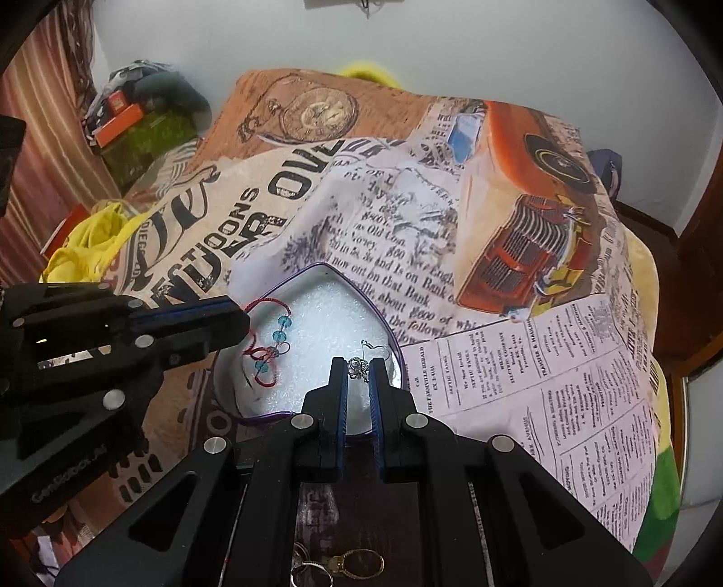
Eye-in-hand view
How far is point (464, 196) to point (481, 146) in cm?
28.3 centimetres
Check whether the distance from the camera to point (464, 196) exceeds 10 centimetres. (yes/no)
Yes
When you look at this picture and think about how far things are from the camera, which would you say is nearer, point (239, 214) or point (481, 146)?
Point (239, 214)
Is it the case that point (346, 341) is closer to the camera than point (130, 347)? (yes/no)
No
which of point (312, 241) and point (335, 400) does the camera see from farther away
Point (312, 241)
